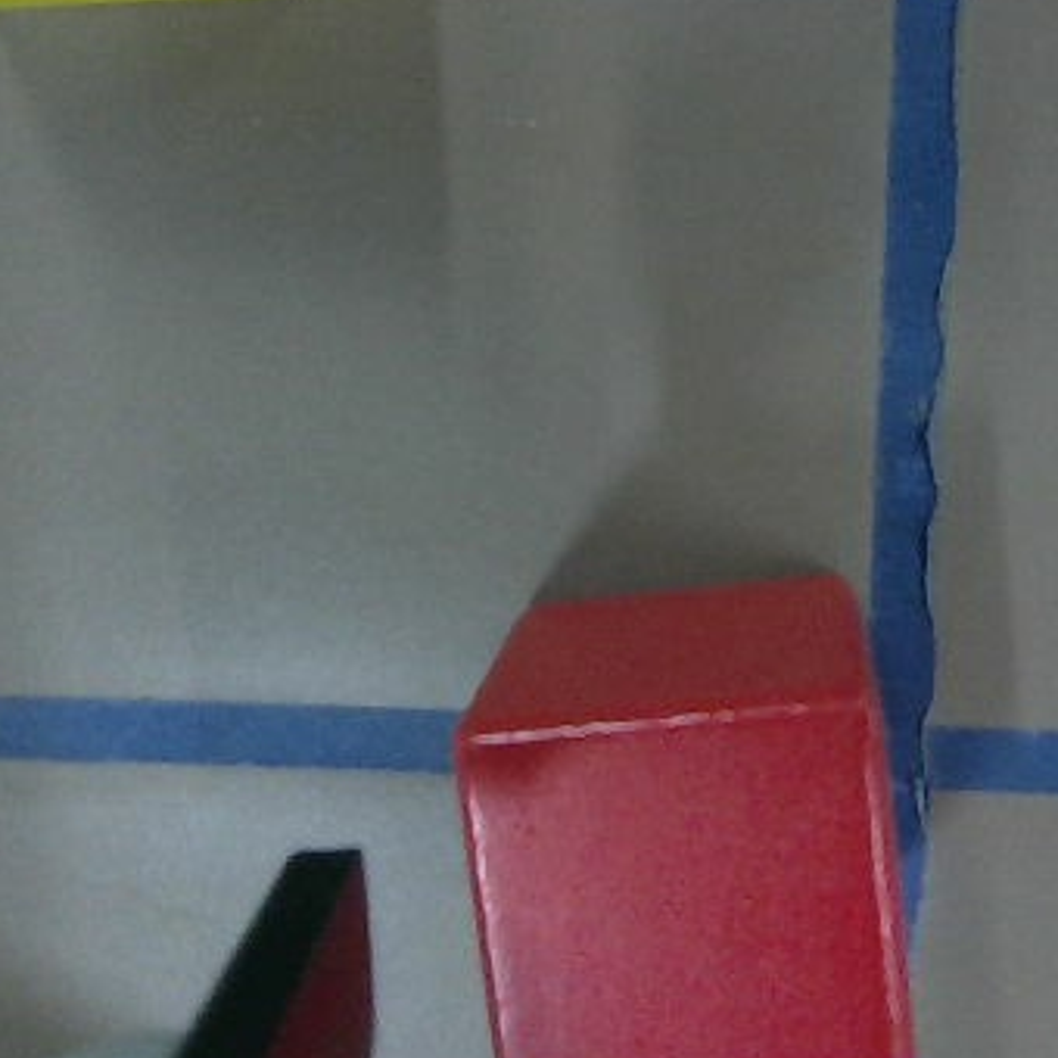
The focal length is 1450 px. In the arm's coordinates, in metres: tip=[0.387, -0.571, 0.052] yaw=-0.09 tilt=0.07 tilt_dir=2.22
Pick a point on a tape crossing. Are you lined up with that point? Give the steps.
Tape crossing: at (938, 767)
Going straight down, the gripper lands at: (796, 855)
Gap right in the image ≈ 0.021 m
Gap up in the image ≈ -0.007 m (measured parallel to the ground, though from here the point appears above the landing spot)
Image right, in the arm's axes = (cos(yaw), sin(yaw)) = (cos(-0.09), sin(-0.09)) = (0.996, -0.090)
Image up, in the arm's axes = (-sin(yaw), cos(yaw)) = (0.090, 0.996)
Move = gap right * image right + gap up * image up = 0.021 * (0.996, -0.090) + (-0.007) * (0.090, 0.996) = (0.020, -0.009) m
Target = tip + move = (0.387, -0.571) + (0.020, -0.009) = (0.407, -0.580) m
Distance to move = sqrt(0.020^2 + (-0.009)^2) = 0.022 m
Lined up (within 0.02 m)? 0.022 >= 0.02, so no
